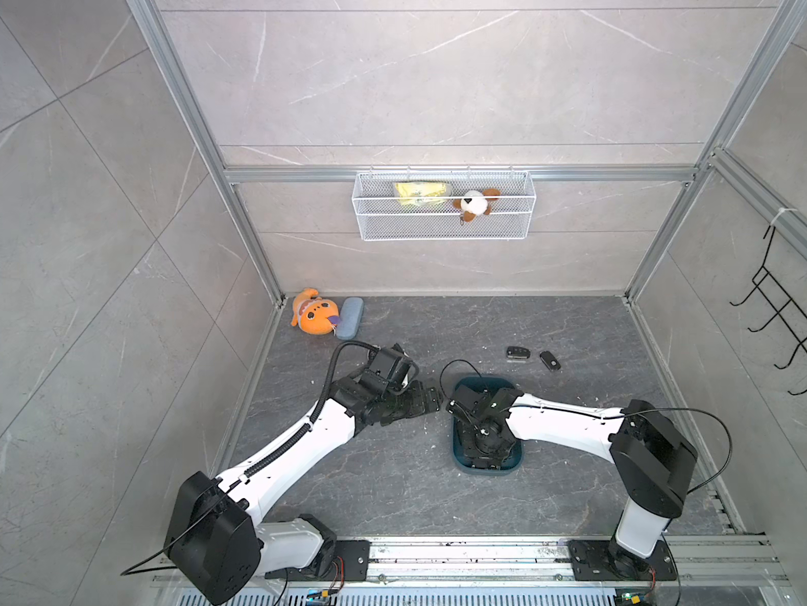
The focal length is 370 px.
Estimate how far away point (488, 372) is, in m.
1.04
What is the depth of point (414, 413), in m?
0.71
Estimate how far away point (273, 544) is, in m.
0.52
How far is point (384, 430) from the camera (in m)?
0.94
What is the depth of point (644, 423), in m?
0.51
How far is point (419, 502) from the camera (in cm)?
82.8
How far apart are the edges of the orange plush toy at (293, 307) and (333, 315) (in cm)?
12.4
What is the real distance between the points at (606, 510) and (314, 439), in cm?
67.3
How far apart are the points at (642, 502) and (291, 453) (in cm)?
46.6
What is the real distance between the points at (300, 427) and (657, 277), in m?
1.15
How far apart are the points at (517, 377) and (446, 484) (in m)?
0.35
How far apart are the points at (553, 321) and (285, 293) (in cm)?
89.5
